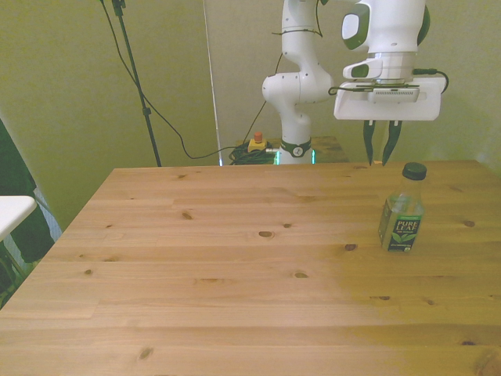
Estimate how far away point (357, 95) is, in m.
0.616
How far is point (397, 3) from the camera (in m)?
0.526
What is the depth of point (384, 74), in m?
0.570
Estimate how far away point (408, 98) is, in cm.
59.9
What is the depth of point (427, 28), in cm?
63.0
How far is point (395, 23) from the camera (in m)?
0.536
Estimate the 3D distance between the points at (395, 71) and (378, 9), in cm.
11.2
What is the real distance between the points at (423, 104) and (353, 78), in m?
0.144
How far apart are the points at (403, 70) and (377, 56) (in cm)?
5.3
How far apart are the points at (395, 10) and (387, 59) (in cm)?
7.8
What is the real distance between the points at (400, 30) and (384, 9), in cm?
4.7
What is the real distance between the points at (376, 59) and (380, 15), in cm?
7.2
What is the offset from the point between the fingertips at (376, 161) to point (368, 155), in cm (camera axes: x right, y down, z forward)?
-2.3, -1.2, -1.2
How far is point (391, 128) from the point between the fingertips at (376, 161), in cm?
7.6
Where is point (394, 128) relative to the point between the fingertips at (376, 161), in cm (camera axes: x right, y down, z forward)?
1.9, -6.3, -4.2
